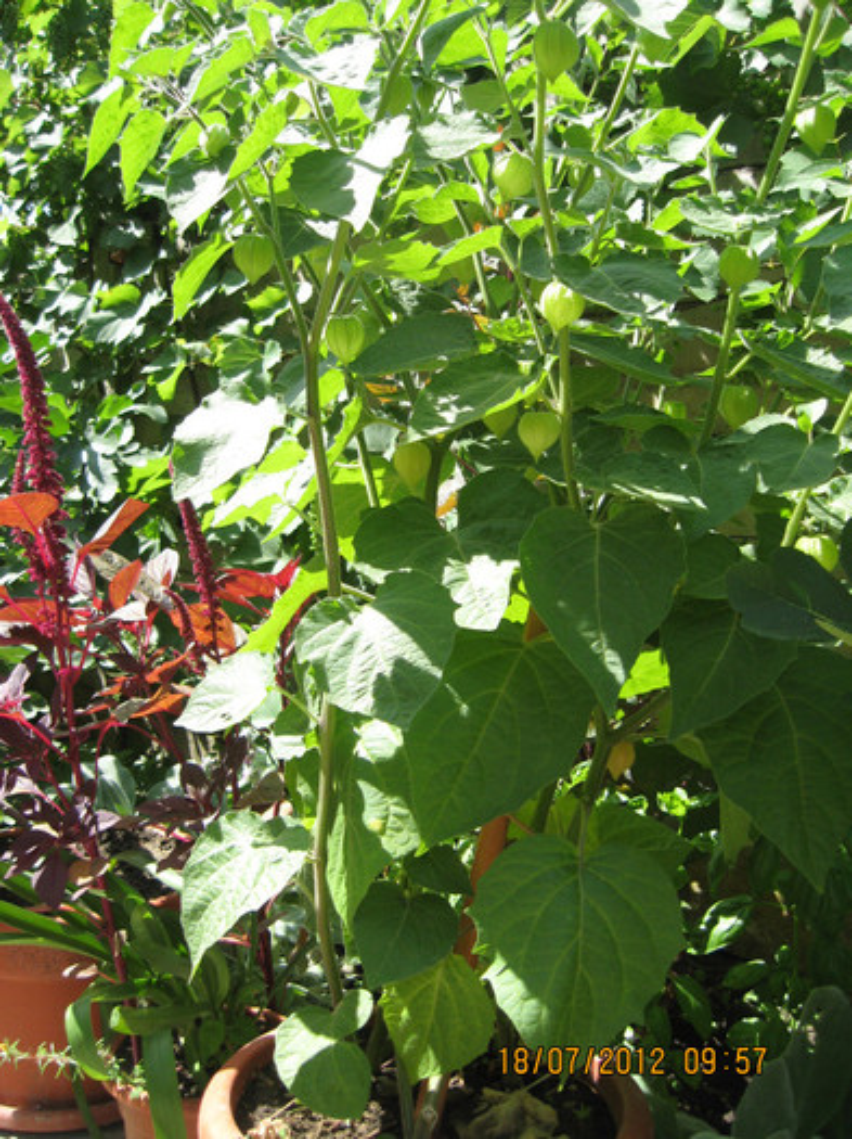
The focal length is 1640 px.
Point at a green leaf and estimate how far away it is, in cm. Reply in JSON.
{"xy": [491, 732], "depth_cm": 112.0}
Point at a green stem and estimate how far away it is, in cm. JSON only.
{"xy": [324, 849], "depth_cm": 119.3}
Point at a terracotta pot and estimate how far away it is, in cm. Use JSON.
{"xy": [144, 1114], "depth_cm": 144.0}
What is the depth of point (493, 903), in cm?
110.8
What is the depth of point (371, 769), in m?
1.17
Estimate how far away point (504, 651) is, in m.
1.17
